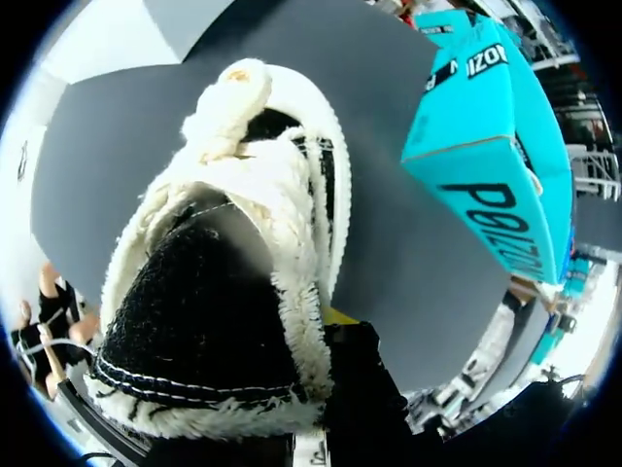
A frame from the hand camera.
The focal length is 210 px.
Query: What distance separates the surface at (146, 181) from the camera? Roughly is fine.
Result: 18 centimeters
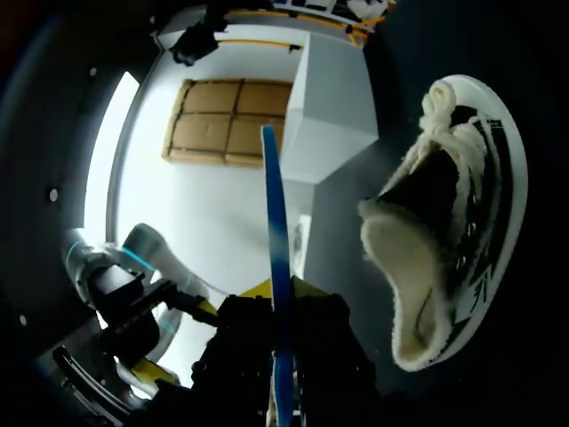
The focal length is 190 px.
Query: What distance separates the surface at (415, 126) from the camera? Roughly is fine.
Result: 19 centimeters
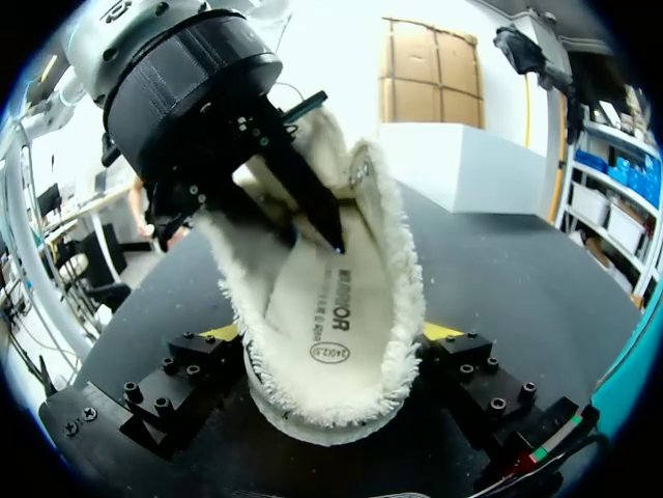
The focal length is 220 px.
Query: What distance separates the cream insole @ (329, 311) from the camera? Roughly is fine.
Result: 10 centimeters
